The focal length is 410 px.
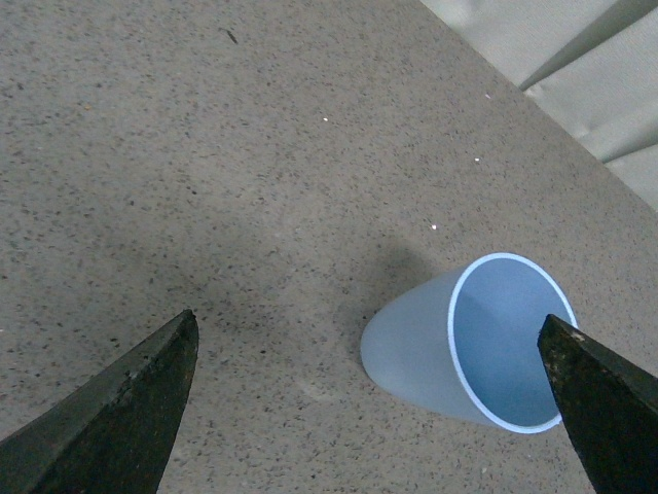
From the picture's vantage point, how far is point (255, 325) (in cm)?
24.1

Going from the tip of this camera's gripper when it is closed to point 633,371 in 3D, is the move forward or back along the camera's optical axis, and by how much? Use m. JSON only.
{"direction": "back", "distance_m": 0.023}

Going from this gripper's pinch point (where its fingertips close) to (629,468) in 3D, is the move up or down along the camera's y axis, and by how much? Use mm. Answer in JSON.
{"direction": "down", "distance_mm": 21}

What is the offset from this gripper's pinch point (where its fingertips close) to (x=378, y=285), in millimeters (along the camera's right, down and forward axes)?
(25, 4, 181)

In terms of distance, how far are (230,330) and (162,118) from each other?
138 millimetres

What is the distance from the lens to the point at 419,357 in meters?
0.188

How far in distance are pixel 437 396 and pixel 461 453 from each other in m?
0.119

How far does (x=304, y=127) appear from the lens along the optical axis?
296 mm

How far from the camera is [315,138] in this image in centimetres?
29.6

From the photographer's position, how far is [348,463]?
0.788ft

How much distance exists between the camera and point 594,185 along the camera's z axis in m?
0.428

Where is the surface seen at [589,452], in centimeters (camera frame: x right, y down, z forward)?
(5.5, 4.2, 8.5)

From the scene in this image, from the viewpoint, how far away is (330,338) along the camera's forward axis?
0.845ft

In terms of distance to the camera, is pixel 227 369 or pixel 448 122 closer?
pixel 227 369

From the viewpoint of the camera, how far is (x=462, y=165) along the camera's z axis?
13.90 inches

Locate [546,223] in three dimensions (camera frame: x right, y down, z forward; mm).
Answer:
(202, -28, 378)

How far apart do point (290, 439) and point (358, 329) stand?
0.078 meters

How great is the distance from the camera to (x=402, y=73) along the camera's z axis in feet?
1.165

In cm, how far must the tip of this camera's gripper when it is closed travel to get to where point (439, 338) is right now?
8.2

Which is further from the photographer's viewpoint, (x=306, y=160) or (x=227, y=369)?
(x=306, y=160)

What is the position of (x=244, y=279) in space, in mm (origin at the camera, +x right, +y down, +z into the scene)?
(-50, 15, 246)

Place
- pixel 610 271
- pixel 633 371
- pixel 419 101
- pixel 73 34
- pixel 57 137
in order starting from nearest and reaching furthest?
pixel 633 371 < pixel 57 137 < pixel 73 34 < pixel 419 101 < pixel 610 271

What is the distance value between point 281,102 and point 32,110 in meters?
0.150

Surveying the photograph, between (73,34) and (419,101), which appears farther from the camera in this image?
(419,101)

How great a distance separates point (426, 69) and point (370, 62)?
60 mm

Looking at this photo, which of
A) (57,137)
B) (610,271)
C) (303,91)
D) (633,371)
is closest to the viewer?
(633,371)

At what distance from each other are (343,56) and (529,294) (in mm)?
238
